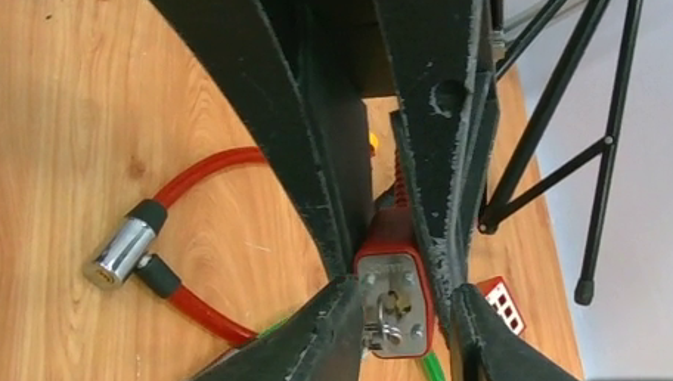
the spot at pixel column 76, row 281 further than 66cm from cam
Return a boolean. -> false
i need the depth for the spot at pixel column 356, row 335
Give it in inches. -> 5.5in
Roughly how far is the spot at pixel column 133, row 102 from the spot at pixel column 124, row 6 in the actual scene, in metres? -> 0.078m
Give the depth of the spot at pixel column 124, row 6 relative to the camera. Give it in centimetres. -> 49.2cm
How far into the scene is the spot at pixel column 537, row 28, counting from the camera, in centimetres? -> 54.7cm
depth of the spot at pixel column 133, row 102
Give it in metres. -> 0.467m
